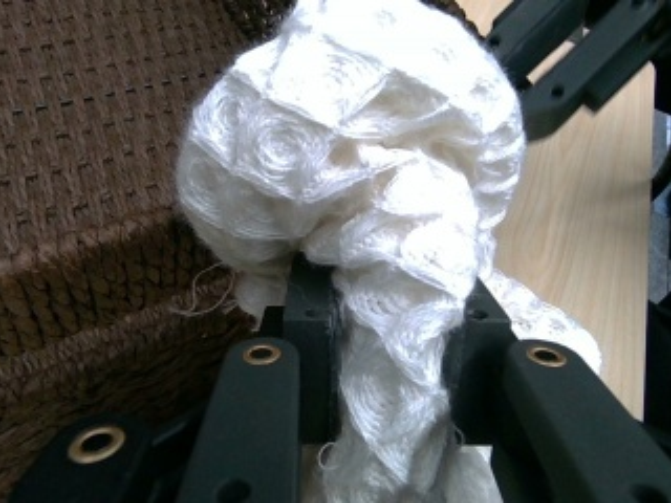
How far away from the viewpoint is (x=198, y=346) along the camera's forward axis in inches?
7.75

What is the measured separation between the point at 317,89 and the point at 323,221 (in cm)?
2.2

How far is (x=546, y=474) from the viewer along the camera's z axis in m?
0.054

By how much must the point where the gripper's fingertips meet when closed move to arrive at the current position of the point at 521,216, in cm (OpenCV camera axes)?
(10.4, -2.9, 16.5)

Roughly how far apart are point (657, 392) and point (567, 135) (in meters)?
0.185

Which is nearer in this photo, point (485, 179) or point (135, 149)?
point (485, 179)

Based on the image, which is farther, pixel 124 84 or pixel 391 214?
pixel 124 84

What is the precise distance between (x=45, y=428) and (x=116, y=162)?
0.135m

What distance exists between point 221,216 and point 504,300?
0.064 meters

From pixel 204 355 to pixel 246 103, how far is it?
0.468 feet

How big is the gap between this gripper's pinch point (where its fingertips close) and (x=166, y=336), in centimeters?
11.9

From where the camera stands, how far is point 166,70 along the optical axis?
285 millimetres

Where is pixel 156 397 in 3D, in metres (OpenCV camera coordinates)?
(-0.074, 0.060, 0.186)

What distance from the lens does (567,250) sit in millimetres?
271

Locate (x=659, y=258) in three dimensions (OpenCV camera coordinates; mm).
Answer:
(792, 18, 1104)

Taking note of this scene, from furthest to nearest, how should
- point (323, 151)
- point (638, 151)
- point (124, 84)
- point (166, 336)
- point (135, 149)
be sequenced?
point (638, 151) → point (124, 84) → point (135, 149) → point (166, 336) → point (323, 151)

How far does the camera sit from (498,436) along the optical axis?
2.91 inches

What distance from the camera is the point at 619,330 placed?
24.7 cm

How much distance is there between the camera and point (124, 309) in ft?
0.642

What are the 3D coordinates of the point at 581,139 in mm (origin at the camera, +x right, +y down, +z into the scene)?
(181, -83, 333)

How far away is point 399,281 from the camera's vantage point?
0.075 metres

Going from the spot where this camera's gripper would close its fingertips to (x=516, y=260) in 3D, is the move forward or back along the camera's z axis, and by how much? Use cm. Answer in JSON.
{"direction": "forward", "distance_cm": 14.6}

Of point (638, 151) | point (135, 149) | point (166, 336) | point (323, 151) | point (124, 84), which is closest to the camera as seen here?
point (323, 151)

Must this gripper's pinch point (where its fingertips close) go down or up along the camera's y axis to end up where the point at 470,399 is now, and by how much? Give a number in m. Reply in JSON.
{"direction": "down", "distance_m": 0.017}

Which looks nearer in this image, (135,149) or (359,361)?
(359,361)

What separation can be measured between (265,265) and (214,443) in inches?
1.87

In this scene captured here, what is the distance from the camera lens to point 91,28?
292mm
